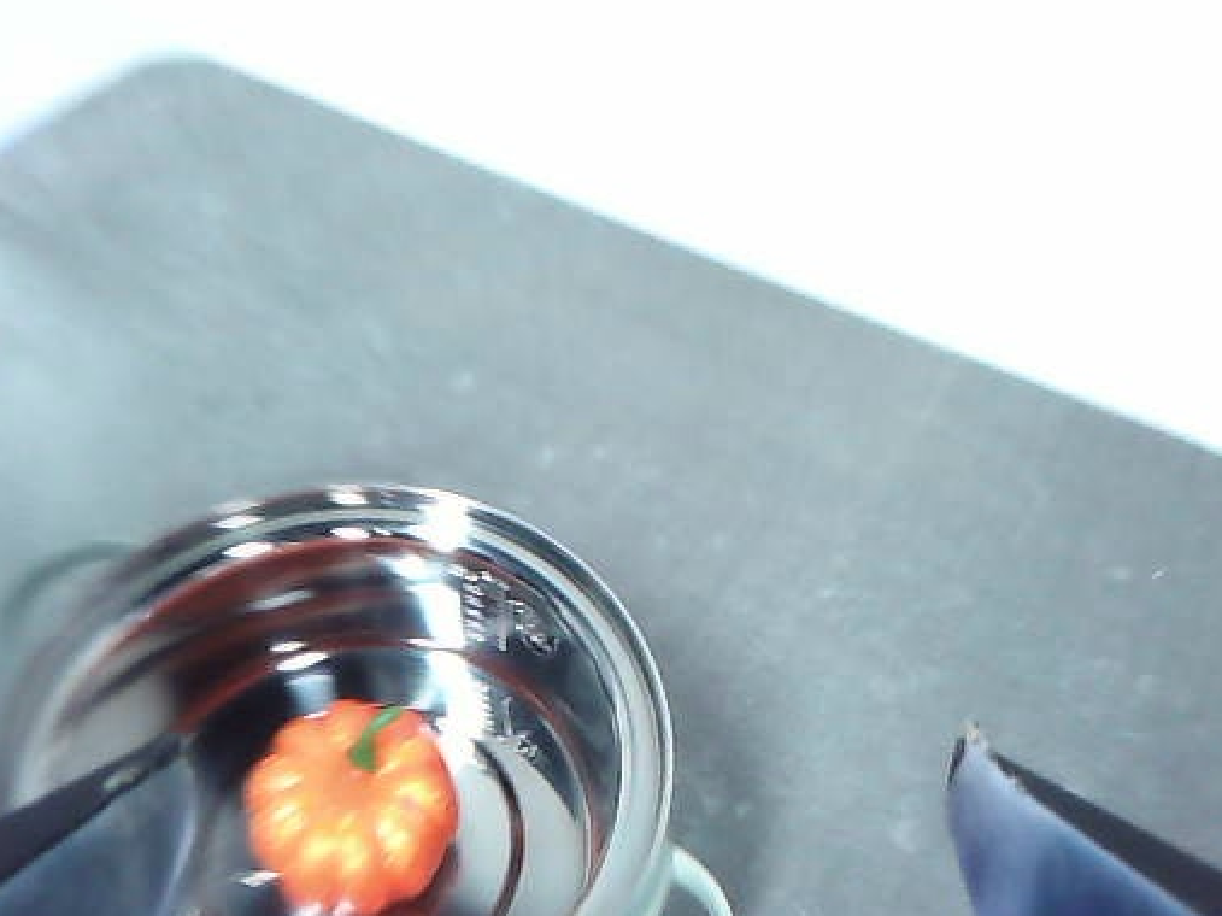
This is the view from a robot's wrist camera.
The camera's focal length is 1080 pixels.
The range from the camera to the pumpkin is 15.7in.
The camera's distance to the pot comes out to 17.3in.
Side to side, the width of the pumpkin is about 3.0in.
